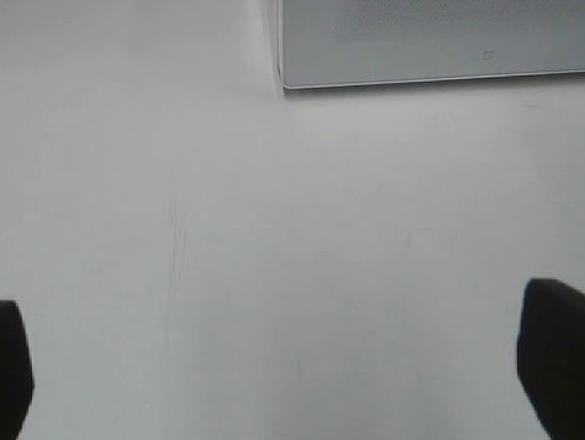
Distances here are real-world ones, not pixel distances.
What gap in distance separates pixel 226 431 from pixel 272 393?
0.114ft

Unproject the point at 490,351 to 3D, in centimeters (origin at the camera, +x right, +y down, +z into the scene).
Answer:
(12.5, 8.2, 39.5)

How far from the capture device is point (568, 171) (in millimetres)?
481

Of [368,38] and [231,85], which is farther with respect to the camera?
[231,85]

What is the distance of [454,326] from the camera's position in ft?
1.329

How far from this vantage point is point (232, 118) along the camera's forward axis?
0.525m

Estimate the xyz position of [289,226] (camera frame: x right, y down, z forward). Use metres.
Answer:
(-0.002, 0.005, 0.455)

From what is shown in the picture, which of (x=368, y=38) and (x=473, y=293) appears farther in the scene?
(x=368, y=38)

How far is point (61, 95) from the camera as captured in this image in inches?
21.49

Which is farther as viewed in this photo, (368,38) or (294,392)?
(368,38)

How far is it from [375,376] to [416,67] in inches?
10.51

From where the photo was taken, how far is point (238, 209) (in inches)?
18.34

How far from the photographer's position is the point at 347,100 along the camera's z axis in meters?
0.534

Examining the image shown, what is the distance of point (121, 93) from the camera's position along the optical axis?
0.546m

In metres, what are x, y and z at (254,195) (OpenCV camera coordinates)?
(-0.029, -0.019, 0.473)

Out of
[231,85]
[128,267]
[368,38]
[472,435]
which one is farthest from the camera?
[231,85]

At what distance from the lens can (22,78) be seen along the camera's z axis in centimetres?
56.1

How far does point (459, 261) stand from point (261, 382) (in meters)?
0.162

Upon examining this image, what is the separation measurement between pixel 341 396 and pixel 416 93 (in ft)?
0.923

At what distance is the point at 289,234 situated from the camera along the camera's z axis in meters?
0.451

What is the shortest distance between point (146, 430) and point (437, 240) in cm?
23.4

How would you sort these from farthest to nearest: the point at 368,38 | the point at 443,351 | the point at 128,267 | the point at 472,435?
1. the point at 368,38
2. the point at 128,267
3. the point at 443,351
4. the point at 472,435

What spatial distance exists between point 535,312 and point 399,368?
282 millimetres
